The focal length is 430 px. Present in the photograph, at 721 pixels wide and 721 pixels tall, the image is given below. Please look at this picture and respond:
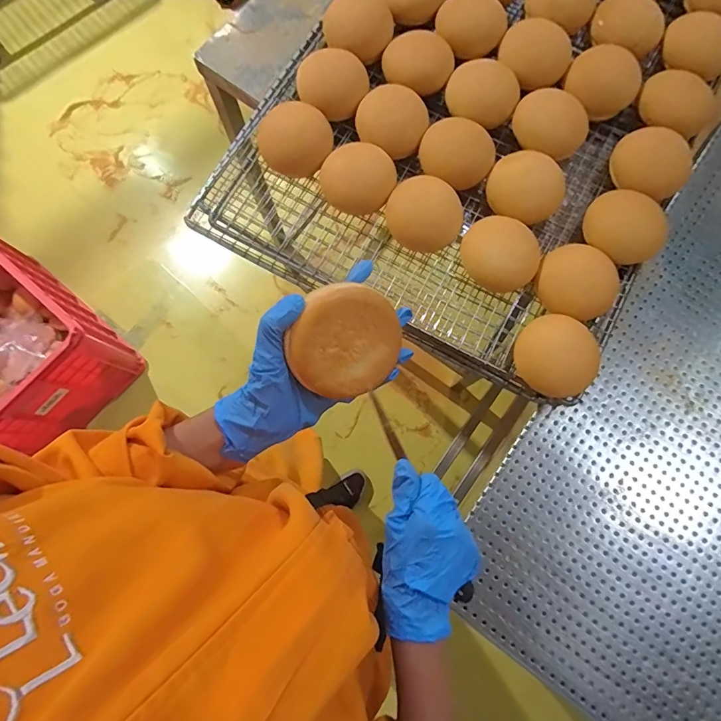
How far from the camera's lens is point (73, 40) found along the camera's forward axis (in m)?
1.722

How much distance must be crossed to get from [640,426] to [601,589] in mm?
204

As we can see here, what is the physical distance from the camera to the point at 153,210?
1525 millimetres

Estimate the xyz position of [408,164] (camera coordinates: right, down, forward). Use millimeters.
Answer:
(67, -271, 595)

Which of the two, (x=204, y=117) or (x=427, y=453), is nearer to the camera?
(x=427, y=453)

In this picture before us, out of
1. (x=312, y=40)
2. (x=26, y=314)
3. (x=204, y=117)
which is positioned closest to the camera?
(x=312, y=40)

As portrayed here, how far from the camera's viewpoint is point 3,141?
1556 mm

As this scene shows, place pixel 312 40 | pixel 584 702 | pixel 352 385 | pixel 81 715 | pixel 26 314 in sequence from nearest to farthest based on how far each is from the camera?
pixel 81 715
pixel 352 385
pixel 584 702
pixel 312 40
pixel 26 314

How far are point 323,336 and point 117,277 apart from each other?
1532 millimetres

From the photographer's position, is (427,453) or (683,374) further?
(427,453)

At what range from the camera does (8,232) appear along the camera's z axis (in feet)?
5.168

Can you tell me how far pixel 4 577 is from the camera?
199mm

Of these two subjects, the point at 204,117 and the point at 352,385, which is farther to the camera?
the point at 204,117

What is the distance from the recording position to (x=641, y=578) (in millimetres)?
515

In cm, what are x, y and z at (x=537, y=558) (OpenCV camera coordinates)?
(21.3, 23.9, 51.7)

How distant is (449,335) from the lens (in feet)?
1.839

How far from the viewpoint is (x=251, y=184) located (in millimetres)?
593

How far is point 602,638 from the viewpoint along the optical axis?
496 millimetres

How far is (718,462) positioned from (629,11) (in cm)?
62.1

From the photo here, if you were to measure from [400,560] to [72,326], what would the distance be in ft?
3.534

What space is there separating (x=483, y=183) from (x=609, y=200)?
0.521 ft

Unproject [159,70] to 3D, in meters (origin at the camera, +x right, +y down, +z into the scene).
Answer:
(-0.796, -1.148, 1.703)

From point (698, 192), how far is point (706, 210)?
0.092 feet
